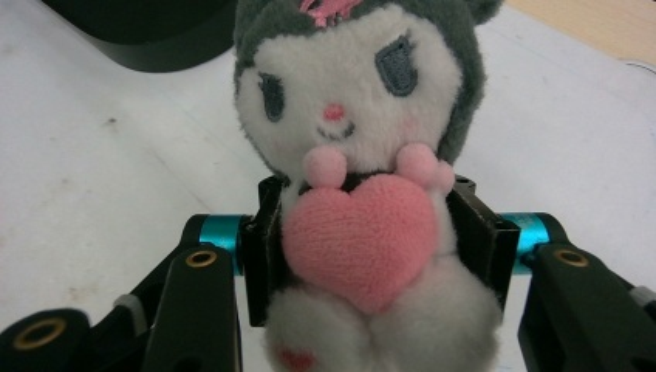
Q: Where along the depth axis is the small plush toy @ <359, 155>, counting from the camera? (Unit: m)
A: approx. 0.074 m
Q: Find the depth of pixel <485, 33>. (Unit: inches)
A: approx. 9.1 in
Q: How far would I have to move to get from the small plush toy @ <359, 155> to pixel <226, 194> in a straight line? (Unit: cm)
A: approx. 15.2 cm
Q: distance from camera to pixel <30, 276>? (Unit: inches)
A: approx. 8.0 in
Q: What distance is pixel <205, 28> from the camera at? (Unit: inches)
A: approx. 8.6 in
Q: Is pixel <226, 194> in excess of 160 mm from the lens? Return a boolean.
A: true
